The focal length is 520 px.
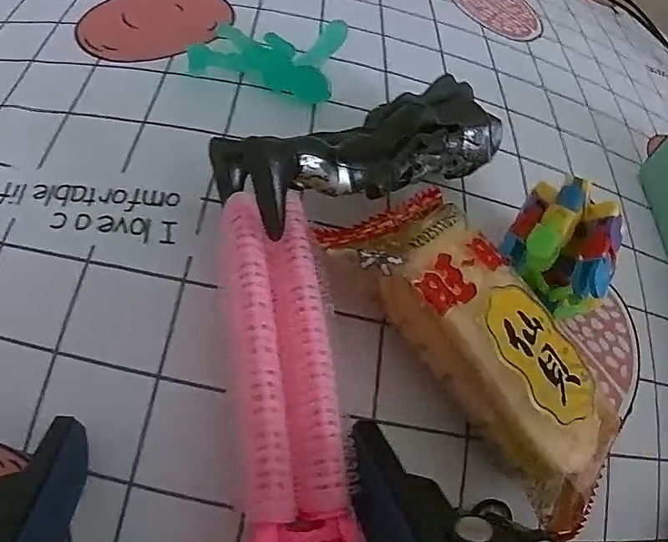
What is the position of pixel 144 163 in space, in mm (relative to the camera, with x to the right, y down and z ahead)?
(-60, -35, 156)

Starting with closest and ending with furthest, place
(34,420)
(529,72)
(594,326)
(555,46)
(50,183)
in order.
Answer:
(34,420), (50,183), (594,326), (529,72), (555,46)

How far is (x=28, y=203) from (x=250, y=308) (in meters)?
0.084

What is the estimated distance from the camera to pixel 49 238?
0.135 meters

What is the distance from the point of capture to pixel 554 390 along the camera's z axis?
118 millimetres

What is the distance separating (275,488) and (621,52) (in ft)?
1.156

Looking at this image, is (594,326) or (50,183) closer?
(50,183)

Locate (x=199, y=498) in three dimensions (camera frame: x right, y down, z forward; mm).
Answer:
(-30, 55, 112)

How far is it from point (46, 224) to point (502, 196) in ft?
0.519

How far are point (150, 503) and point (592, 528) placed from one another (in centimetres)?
13.2

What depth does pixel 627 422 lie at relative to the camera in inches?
6.07

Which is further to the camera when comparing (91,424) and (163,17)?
(163,17)

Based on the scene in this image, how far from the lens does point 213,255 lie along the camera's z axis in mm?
145

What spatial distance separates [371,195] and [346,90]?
0.241 ft

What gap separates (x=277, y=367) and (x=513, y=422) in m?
0.058

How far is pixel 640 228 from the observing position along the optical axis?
0.204 m

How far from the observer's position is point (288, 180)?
0.399 ft

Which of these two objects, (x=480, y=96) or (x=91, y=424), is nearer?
(x=91, y=424)

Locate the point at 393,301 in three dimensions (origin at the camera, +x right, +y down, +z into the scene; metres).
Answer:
(0.015, 0.008, 0.130)

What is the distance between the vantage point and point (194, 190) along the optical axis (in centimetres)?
15.5

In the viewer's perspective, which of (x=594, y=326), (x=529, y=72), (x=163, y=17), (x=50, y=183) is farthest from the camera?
(x=529, y=72)

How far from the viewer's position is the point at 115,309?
0.426 feet

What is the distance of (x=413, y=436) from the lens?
13.4 centimetres
